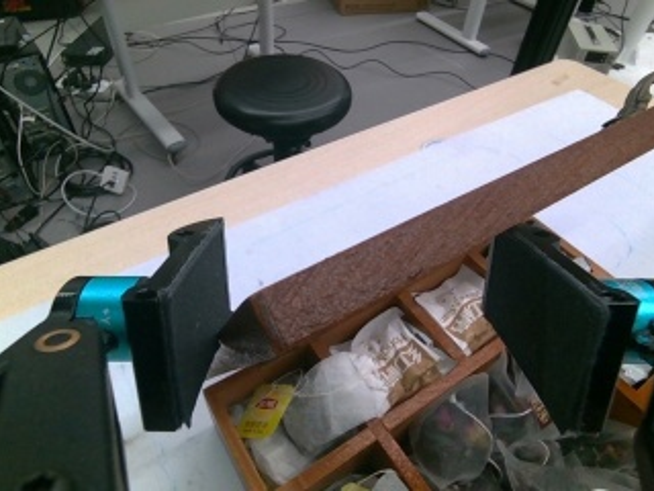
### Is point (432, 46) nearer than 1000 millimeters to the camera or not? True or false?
false

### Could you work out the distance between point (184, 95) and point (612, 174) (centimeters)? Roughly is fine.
roughly 169 centimeters

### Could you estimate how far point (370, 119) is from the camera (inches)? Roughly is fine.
roughly 68 inches

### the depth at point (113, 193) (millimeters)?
roughly 1388 millimeters

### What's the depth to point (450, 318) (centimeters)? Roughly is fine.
roughly 27 centimeters

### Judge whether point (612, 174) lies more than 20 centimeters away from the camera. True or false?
true

